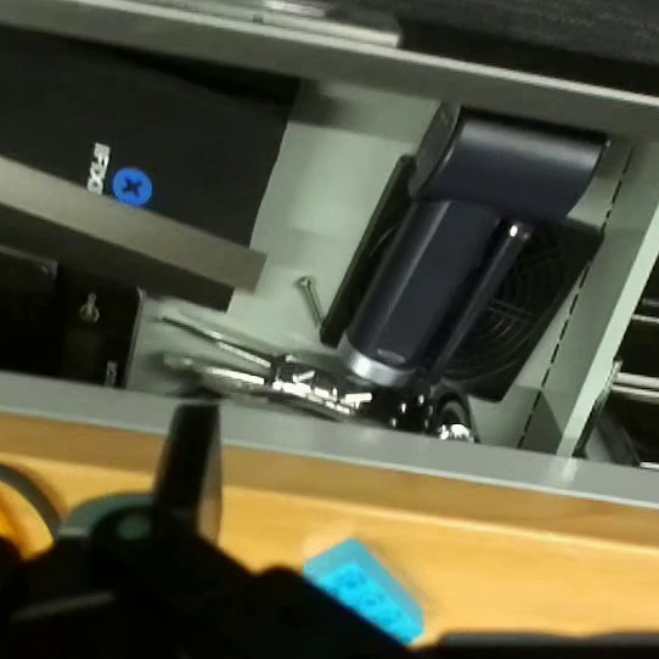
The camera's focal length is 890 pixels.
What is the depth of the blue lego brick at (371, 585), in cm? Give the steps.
True size ~ 6.7 cm
Opposite edges: (324, 553), (422, 621)
Apparent size = sqrt((422 - 324)**2 + (621 - 553)**2) = 119 px
Distance = focal length * true size / apparent size = 890 * 6.7 / 119 = 50.1 cm
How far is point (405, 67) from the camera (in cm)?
41.3
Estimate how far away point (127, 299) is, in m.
0.561
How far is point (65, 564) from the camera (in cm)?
11.5
